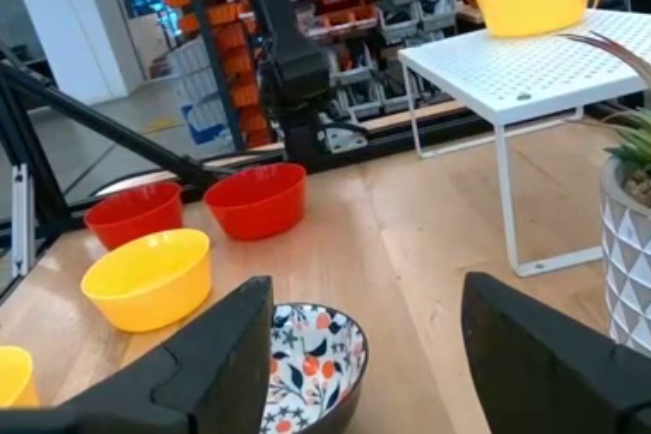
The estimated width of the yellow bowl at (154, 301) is 100 millimeters.
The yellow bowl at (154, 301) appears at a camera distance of 461 millimeters.
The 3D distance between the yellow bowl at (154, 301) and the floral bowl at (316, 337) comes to 178 millimeters.
